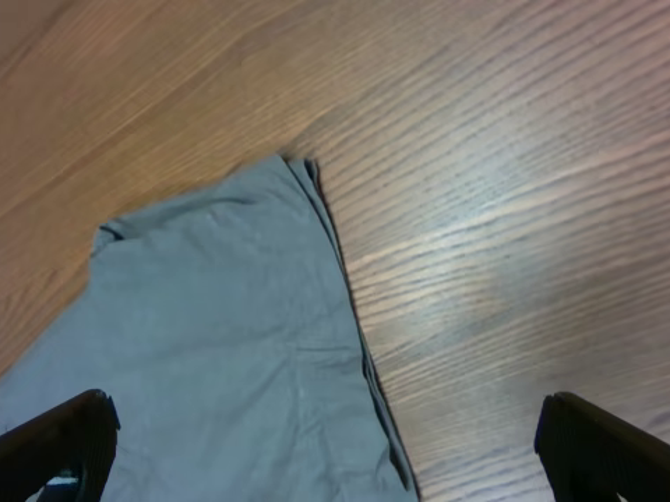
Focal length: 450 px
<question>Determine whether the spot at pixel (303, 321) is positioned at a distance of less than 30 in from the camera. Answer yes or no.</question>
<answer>Yes.</answer>
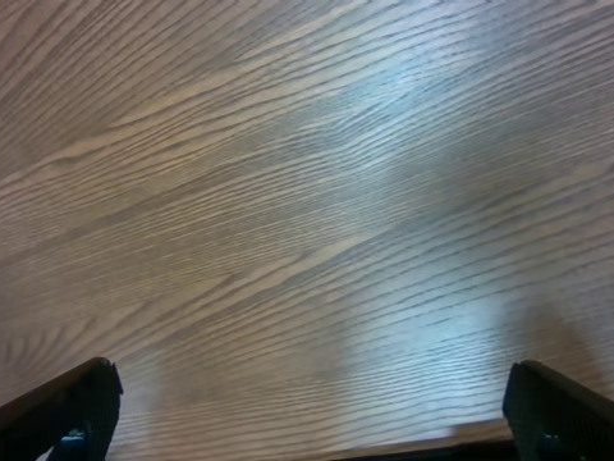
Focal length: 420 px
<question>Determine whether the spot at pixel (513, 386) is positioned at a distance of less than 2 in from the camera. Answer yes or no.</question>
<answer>No.</answer>
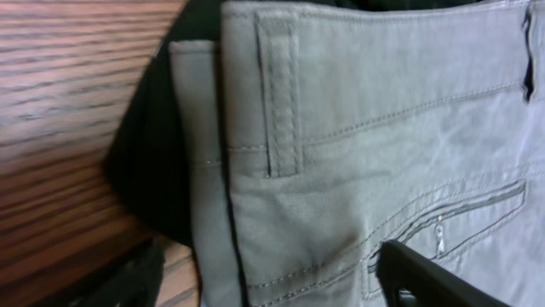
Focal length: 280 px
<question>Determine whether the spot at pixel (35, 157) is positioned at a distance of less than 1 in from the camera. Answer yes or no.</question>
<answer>No.</answer>
